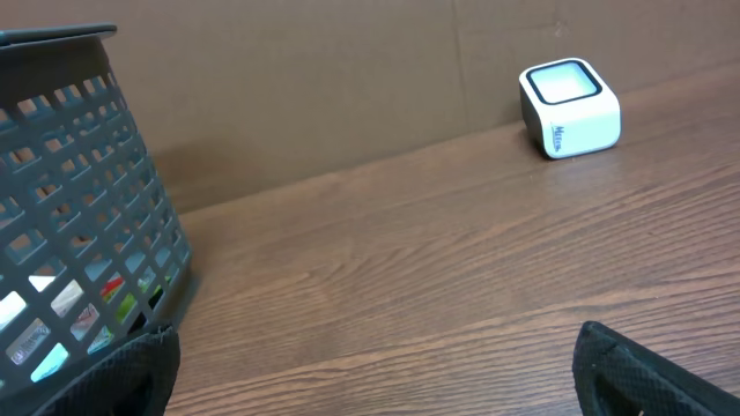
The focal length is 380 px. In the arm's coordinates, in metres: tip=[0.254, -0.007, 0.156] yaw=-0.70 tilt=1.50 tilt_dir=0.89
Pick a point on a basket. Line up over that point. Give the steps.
Basket: pixel (96, 252)
Spot straight below the gripper: below the picture
Error right in the picture ≈ -0.230 m
Error up in the picture ≈ 0.166 m
Picture right, in the arm's axes = (cos(yaw), sin(yaw)) = (cos(-0.70), sin(-0.70)) = (0.765, -0.644)
Picture up, in the arm's axes = (-sin(yaw), cos(yaw)) = (0.644, 0.765)
Move = error right × picture right + error up × picture up = -0.230 × (0.765, -0.644) + 0.166 × (0.644, 0.765) = (-0.069, 0.275) m
Goal = tip + move = (0.254, -0.007) + (-0.069, 0.275) = (0.185, 0.268) m
Distance to move = √((-0.069)² + 0.275²) = 0.284 m
Lined up already (within 0.02 m)? 0.284 ≥ 0.02, so no
